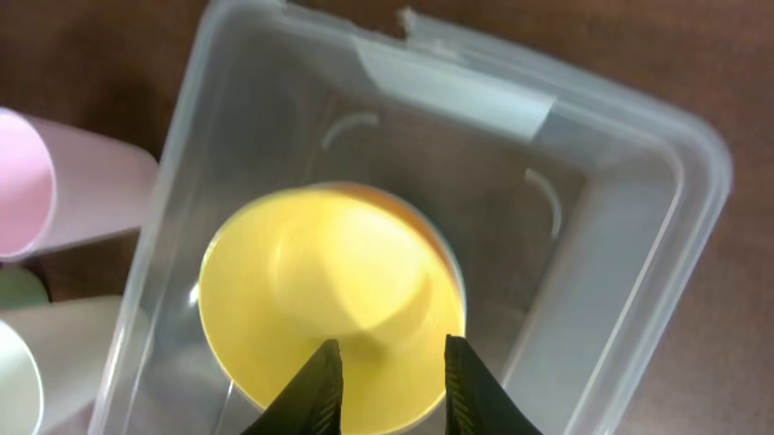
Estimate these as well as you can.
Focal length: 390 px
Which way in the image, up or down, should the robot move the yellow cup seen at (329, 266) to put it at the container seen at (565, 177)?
up
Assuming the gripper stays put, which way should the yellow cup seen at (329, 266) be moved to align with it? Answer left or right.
right
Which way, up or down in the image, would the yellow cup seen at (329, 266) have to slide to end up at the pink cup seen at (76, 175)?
up
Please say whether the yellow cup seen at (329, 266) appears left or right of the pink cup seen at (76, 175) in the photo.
right
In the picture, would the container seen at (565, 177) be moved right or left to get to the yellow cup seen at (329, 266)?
left
